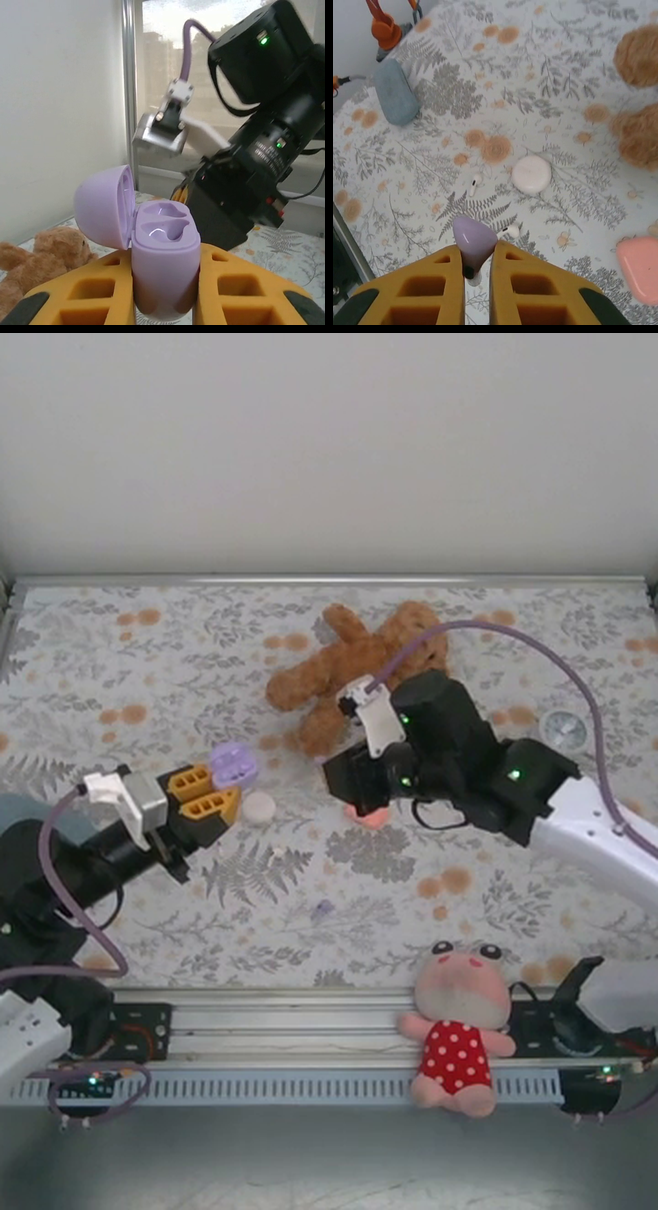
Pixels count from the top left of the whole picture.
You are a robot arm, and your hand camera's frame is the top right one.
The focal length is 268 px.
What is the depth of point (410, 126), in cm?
47.5
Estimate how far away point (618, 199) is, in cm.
30.2
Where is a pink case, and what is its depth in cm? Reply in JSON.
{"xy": [651, 268], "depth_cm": 25.0}
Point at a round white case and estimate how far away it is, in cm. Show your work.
Pixel: (531, 174)
Opposite edges: (517, 189), (546, 160)
Size in pixels = sqrt((546 - 517)^2 + (189 - 160)^2) = 41 px
Physical size: about 5.0 cm
Depth = focal length * physical size / size in pixels = 268 * 5.0 / 41 = 32.7 cm
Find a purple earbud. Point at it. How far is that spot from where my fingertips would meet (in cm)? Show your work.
Where the fingertips would meet: at (477, 259), depth: about 9.4 cm
Purple earbud: at (473, 238), depth: about 8.5 cm
Ahead = object depth - fingertip depth = 8.5 - 9.4 = -0.9 cm
Right of the fingertips: about -0.1 cm
Down from the fingertips: about -1.0 cm
Distance = sqrt(ahead^2 + right^2 + down^2) = sqrt((-0.9)^2 + (-0.1)^2 + (-1.0)^2) = 1.3 cm
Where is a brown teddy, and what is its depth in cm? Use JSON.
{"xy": [656, 133], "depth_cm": 25.1}
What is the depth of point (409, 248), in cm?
38.1
